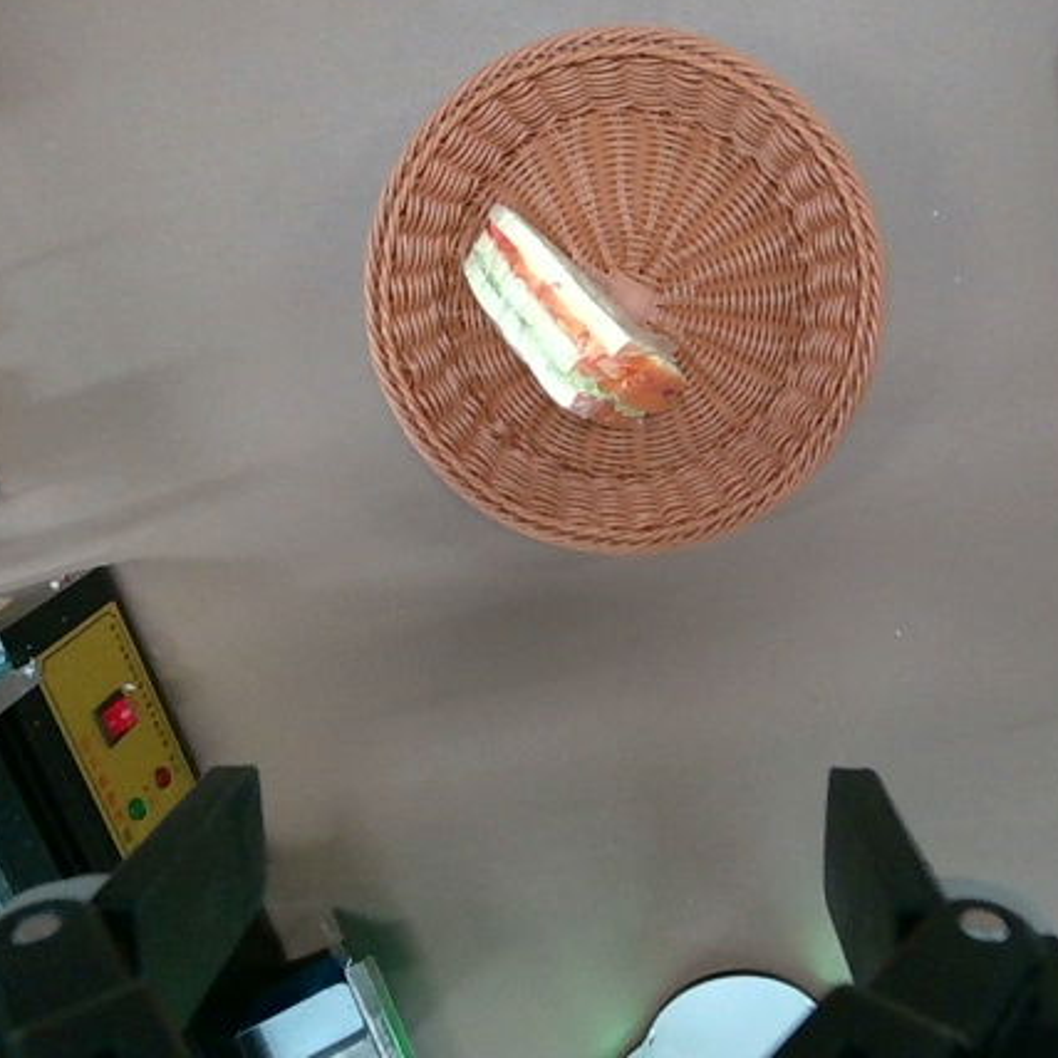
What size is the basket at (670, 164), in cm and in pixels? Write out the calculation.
Actual span ≈ 29.1 cm
Edge pixels: (625, 28), (625, 551)
Span in the image = 551 - 28 = 523 px
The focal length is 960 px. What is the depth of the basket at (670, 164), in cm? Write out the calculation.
Distance = focal length * actual span / span in the image = 960 * 29.1 / 523 = 53.4 cm
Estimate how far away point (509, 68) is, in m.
0.515
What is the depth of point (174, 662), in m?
0.650
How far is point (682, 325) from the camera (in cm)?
58.7
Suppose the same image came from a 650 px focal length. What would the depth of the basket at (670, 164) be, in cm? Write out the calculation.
Distance = focal length * actual span / span in the image = 650 * 29.1 / 523 = 36.2 cm
